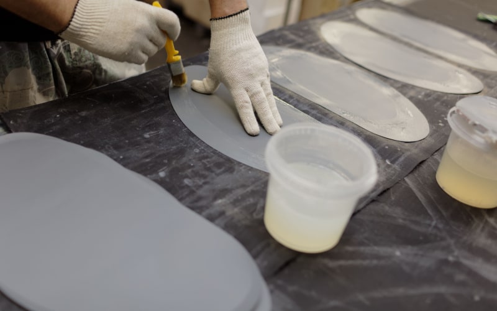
Input: Out of the cup with yellow liquid at (315,184) and the white knit glove at (241,72), which one is the farther away?
Output: the white knit glove
Input: Find the distance between the cup with yellow liquid at (315,184) and the gray rubber panel at (347,93). A rough figure will do.
Output: 36 cm
Input: camera to the spot at (151,32) distance pls
A rough figure will do.
Output: 83 cm
